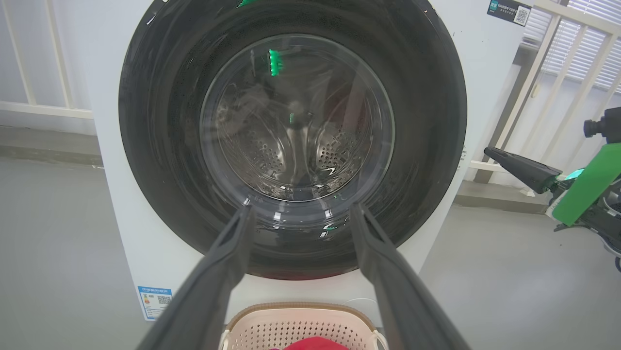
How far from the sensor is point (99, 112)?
0.33 m

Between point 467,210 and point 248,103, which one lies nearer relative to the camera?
point 248,103

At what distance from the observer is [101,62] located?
30.0cm

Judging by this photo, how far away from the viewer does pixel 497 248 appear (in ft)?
3.81

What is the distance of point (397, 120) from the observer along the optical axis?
0.38 m

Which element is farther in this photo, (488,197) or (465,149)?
(488,197)

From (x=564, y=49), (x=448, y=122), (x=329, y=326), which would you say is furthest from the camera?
(x=564, y=49)

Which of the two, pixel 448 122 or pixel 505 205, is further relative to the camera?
pixel 505 205

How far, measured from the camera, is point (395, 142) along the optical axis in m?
0.39

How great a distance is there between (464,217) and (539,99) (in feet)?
2.73

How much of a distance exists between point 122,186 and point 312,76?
1.186 ft

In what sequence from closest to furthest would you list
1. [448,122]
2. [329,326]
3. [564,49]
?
[448,122] → [329,326] → [564,49]

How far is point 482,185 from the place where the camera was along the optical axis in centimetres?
149.4

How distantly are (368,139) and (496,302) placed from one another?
86.6 cm

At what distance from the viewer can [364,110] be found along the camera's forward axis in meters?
0.39

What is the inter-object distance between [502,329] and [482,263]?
35.5cm

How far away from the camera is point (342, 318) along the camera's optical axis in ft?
1.62

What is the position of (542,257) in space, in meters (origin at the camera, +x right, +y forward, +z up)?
(1.171, 1.146, -0.359)

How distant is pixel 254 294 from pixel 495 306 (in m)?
0.84

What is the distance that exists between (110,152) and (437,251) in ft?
3.76

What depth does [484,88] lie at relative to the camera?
35.6 cm

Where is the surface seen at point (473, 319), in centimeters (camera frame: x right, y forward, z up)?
(52.0, 73.9, -42.5)

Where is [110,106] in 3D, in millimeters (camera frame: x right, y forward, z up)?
(-289, 327, 115)
